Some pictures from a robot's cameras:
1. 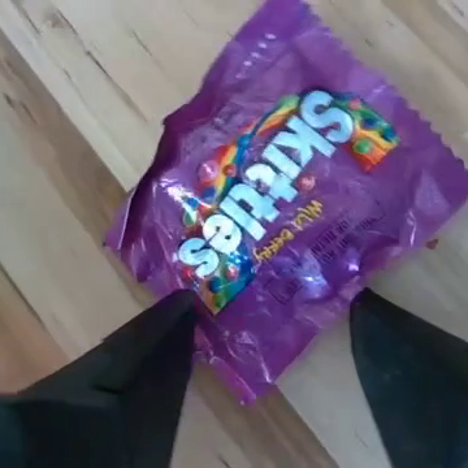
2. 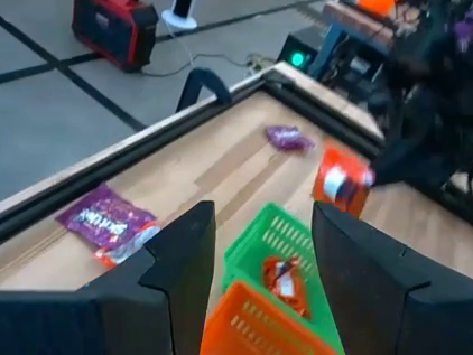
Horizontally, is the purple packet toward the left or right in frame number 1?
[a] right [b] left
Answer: [a] right
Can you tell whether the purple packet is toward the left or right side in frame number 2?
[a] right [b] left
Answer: [b] left
